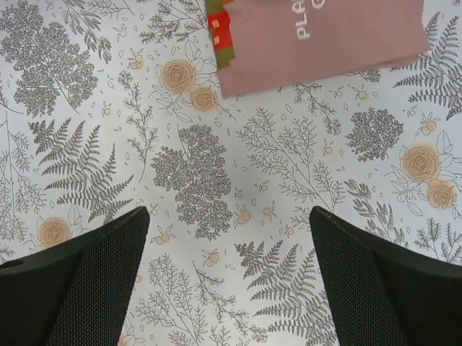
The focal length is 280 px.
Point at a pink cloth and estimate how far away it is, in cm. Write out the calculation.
Pixel: (356, 35)
Edge pixels: (234, 48), (422, 25)
Size in the image = sqrt((422 - 234)**2 + (48 - 25)**2) = 189 px
Real size ~ 20.7 cm
Distance = focal length * real size / size in the image = 280 * 20.7 / 189 = 30.7 cm
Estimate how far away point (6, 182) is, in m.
0.339
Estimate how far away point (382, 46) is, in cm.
30.9
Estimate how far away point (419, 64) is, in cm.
30.9
